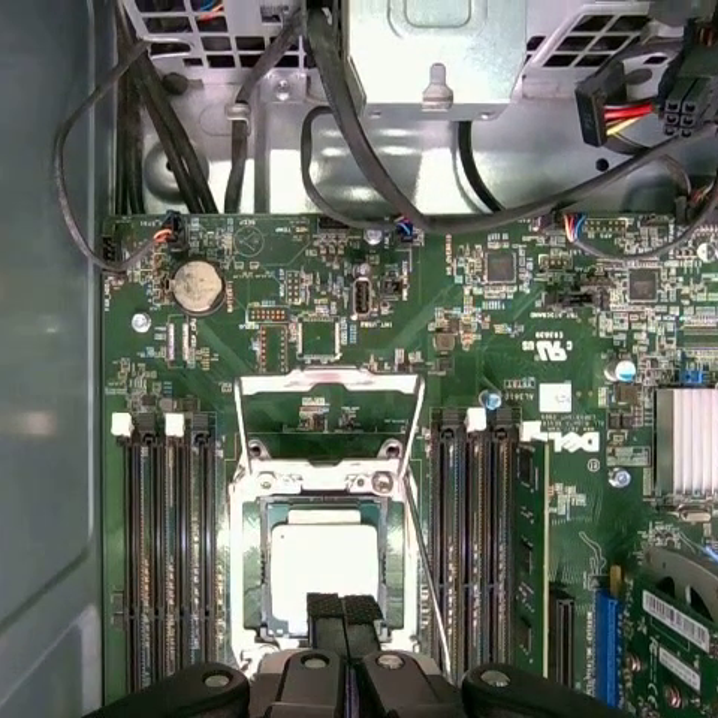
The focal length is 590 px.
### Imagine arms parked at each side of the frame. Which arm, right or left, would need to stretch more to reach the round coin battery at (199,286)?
Right

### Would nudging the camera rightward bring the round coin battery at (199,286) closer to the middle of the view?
No

